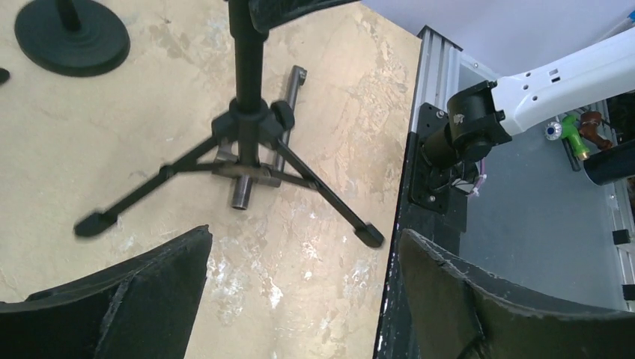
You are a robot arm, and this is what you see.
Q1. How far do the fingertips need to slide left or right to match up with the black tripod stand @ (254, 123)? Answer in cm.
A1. 3.3 cm to the left

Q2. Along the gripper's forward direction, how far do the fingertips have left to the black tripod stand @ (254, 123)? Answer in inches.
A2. approximately 3.0 in

